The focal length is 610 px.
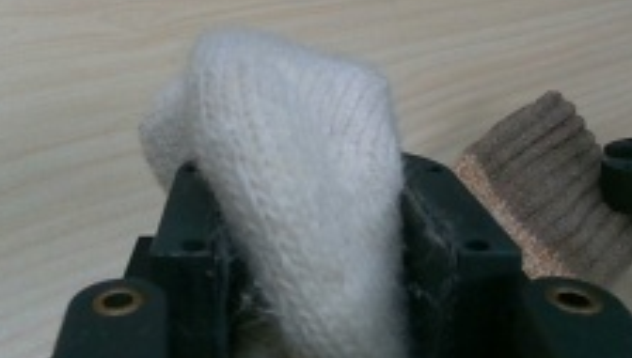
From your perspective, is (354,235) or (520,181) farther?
(520,181)

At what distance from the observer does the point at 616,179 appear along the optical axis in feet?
0.900

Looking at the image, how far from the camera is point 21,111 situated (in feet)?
0.778

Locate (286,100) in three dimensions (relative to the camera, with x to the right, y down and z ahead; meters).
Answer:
(-0.005, -0.012, 0.094)

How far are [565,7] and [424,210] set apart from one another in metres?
0.417

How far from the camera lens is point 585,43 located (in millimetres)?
434

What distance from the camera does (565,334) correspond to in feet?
0.220

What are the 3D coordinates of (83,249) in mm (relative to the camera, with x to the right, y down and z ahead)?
(-86, 26, 219)

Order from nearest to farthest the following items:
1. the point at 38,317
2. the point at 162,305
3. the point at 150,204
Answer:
the point at 162,305
the point at 38,317
the point at 150,204

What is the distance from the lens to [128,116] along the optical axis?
25.7cm

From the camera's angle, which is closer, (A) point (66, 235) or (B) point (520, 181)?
(A) point (66, 235)

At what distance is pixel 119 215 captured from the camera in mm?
232

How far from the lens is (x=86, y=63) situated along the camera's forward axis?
26.2 cm

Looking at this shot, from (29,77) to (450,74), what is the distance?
0.228 meters

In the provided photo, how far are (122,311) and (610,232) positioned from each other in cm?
26.1

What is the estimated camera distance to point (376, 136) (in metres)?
0.101

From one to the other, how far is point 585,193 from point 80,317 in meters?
0.263

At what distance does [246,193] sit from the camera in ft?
0.284

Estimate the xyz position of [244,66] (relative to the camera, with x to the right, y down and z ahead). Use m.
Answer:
(-0.011, -0.018, 0.095)

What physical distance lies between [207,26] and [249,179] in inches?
9.21

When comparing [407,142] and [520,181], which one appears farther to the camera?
[407,142]

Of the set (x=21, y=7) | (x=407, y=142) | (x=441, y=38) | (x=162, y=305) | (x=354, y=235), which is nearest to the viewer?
(x=162, y=305)
